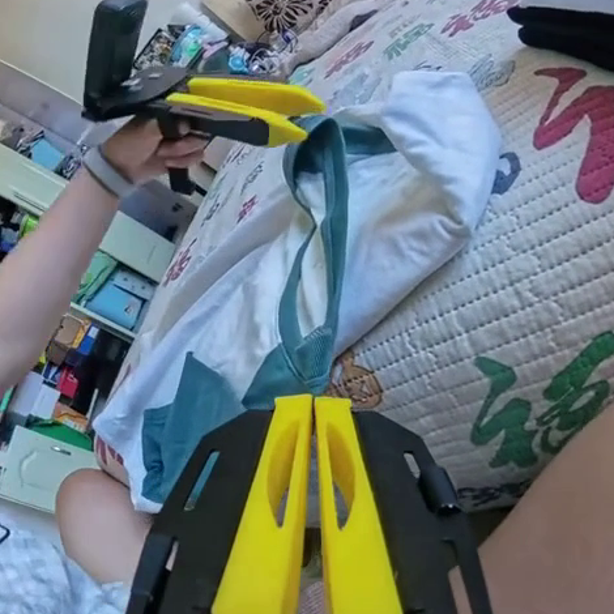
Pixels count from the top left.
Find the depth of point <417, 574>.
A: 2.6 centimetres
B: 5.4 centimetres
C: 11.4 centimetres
B

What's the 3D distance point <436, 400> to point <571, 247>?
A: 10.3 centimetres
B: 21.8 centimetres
A

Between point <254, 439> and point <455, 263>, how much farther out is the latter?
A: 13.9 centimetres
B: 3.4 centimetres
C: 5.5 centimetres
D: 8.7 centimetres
D

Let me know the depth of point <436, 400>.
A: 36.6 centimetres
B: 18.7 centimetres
B

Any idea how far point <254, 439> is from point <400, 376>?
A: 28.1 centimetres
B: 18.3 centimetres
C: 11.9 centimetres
C

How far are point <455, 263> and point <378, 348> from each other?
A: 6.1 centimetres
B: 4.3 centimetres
A

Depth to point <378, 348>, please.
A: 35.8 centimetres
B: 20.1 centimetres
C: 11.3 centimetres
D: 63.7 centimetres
B

